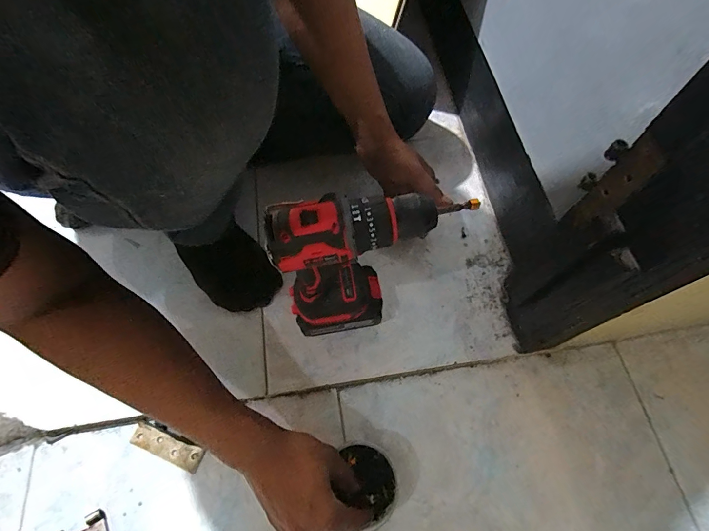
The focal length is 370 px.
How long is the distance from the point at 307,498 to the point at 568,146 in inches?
17.63

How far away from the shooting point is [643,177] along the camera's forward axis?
0.935ft

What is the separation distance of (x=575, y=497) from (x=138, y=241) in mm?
701

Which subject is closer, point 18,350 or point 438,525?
point 438,525

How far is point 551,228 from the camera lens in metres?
0.45

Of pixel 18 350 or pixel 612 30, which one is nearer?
pixel 612 30

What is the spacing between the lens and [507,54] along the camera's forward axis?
49.5 centimetres

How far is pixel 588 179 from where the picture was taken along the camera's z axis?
335 millimetres

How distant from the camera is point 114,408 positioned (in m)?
0.49

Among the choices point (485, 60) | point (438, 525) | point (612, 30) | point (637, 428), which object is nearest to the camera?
point (612, 30)

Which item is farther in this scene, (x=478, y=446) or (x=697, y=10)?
(x=478, y=446)

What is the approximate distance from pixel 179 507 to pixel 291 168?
512 mm

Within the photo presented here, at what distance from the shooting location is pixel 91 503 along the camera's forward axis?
1.485 ft

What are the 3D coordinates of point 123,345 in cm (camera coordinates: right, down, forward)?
(-21.4, 7.4, 34.4)

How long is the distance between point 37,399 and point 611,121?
739 millimetres

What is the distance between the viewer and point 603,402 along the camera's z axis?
19.72 inches

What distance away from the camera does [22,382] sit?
502 millimetres

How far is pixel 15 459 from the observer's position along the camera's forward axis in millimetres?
481

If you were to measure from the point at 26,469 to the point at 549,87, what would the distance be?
0.79 metres

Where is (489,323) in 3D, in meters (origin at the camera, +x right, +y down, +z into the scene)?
(0.193, 0.083, 0.530)

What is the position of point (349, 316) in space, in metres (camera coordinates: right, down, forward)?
(-0.006, 0.064, 0.467)

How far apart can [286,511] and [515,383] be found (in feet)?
1.09

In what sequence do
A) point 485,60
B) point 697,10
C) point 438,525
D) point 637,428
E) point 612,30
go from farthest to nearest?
point 485,60
point 637,428
point 438,525
point 612,30
point 697,10
